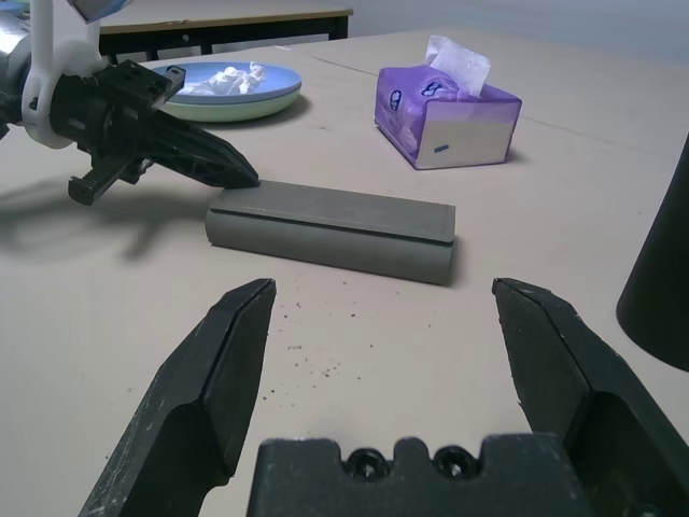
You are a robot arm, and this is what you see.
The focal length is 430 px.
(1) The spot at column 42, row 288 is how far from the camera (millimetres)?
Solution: 229
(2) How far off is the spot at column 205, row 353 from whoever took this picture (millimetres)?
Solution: 88
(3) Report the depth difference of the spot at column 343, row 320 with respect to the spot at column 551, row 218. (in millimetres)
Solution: -99
